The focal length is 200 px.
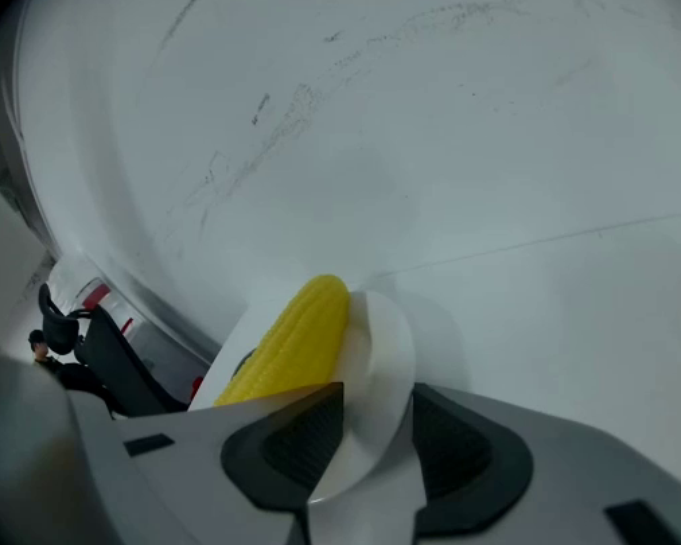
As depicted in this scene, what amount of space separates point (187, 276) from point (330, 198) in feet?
1.10

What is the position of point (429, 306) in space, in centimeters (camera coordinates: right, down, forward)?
(6.8, 2.6, 14.4)

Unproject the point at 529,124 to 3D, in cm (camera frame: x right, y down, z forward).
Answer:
(11.5, -9.9, 8.0)

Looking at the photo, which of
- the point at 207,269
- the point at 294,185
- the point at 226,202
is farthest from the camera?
the point at 207,269

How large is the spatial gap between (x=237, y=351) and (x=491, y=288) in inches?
11.76

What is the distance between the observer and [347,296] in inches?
6.21

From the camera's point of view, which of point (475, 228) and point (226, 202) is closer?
point (475, 228)

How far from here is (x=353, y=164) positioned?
0.14 metres

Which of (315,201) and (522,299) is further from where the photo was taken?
(315,201)

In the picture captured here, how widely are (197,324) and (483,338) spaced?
673 millimetres

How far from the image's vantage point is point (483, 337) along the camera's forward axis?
0.336 feet

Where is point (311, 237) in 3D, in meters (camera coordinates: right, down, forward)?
(-0.029, -0.035, 0.202)

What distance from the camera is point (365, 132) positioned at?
12.5cm

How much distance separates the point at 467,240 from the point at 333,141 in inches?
5.22

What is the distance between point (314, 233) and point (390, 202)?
80 mm

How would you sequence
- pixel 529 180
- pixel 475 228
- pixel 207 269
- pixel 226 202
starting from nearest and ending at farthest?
pixel 529 180
pixel 475 228
pixel 226 202
pixel 207 269

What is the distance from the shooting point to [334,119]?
125mm

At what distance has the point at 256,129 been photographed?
144 mm

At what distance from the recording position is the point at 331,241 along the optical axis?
0.647 ft

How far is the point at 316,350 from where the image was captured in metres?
0.12

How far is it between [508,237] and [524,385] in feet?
0.39

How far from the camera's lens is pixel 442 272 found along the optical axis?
161mm
